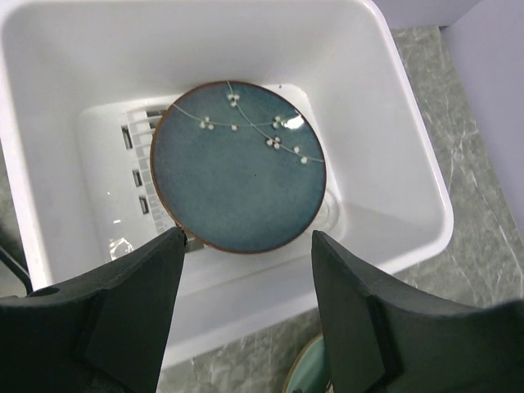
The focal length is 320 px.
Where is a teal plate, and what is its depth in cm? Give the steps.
Pixel: (239, 165)
Opposite edges: (174, 103), (302, 231)
Span in the image = sqrt((302 - 174)**2 + (231 - 103)**2) = 181 px
Actual span ~ 21.0 cm
Distance = focal length * actual span / span in the image = 320 * 21.0 / 181 = 37.1 cm
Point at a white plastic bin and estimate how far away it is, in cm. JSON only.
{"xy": [90, 69], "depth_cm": 30.6}
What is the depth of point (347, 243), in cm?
40.5
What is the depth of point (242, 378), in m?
0.379
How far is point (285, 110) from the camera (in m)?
0.416
